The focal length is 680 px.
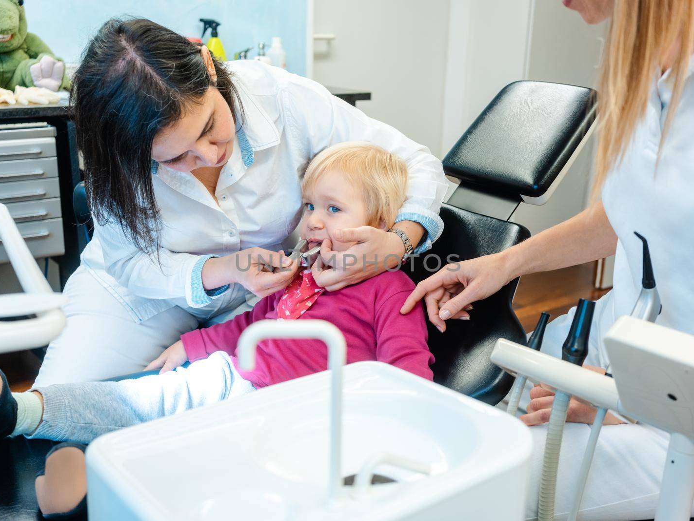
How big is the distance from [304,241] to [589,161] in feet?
7.88

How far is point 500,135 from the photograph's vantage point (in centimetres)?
145

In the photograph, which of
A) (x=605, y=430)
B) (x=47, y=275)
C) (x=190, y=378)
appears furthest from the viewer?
(x=47, y=275)

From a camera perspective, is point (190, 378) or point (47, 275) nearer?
point (190, 378)

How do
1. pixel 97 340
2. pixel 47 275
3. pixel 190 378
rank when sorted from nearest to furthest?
pixel 190 378 → pixel 97 340 → pixel 47 275

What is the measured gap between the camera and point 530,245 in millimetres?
1278

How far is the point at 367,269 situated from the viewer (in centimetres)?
129

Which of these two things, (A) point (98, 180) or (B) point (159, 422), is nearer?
(B) point (159, 422)

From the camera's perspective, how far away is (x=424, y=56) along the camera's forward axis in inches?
143

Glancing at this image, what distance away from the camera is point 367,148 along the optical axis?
4.49 ft

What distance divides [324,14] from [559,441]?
285 cm

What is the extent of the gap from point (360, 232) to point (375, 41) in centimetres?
241

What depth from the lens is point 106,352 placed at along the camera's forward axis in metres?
1.46

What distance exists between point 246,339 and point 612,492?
76cm

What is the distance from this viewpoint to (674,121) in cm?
93

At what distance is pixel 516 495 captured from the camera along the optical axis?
1.69 feet

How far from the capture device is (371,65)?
3447 mm

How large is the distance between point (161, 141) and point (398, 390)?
0.71m

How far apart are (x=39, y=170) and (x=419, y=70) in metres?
2.14

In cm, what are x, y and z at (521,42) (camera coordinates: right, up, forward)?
(83, 104, 326)

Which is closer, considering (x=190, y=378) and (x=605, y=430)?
(x=605, y=430)

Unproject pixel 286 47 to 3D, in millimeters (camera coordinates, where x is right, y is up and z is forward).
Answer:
(-280, 975, 3121)

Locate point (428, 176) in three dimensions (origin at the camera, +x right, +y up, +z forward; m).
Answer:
(0.17, 0.17, 1.41)
